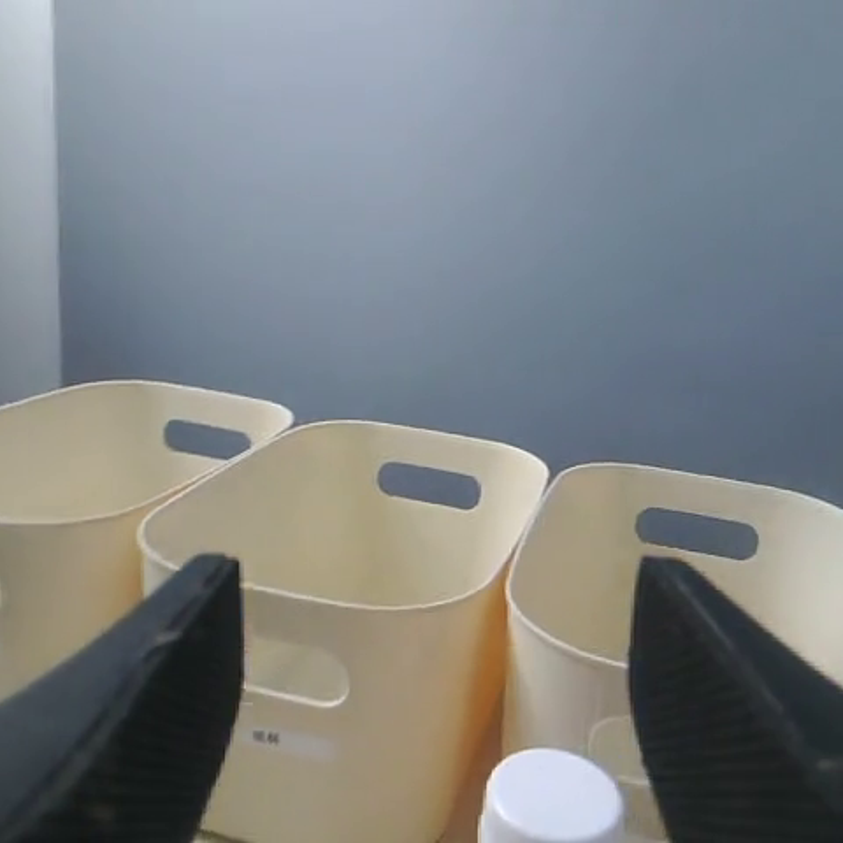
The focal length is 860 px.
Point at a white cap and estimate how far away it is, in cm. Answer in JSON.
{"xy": [545, 794], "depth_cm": 24.5}
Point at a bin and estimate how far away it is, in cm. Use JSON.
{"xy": [373, 569], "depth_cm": 62.2}
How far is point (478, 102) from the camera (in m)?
0.866
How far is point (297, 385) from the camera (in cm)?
102.1
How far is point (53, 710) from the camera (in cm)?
7.7
